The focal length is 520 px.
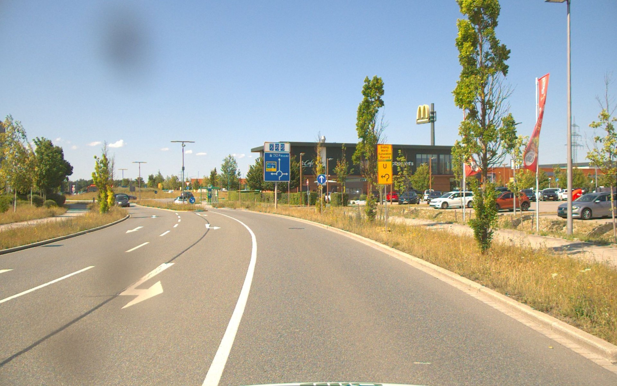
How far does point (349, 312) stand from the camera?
22.4 feet

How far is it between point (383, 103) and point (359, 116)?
1.17 metres

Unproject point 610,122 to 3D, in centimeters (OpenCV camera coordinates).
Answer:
(1165, -254, 2035)

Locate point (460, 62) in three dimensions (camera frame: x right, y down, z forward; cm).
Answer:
(346, -286, 1221)

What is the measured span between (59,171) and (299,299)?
64561mm

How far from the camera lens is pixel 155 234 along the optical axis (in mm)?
21075

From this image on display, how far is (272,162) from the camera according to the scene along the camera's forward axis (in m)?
48.7

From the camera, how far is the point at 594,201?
29945 millimetres

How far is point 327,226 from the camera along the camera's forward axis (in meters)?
24.9

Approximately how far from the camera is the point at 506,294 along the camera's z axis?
25.3 ft

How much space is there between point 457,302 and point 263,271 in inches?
160

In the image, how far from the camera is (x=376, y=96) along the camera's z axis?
22592 mm

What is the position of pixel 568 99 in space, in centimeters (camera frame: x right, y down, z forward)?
(794, -267, 1618)

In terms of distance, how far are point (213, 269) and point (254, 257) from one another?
2.27 metres

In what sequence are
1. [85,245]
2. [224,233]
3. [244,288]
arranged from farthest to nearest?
[224,233] > [85,245] > [244,288]

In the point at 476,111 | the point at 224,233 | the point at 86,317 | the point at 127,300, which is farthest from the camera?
the point at 224,233

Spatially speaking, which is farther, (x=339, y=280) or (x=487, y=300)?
(x=339, y=280)

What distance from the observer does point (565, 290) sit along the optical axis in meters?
6.78

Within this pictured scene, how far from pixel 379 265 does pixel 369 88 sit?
503 inches

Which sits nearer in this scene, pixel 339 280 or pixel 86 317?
pixel 86 317

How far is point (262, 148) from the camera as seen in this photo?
4857 cm

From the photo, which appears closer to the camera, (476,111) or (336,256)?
(476,111)

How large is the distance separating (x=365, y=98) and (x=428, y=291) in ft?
48.9
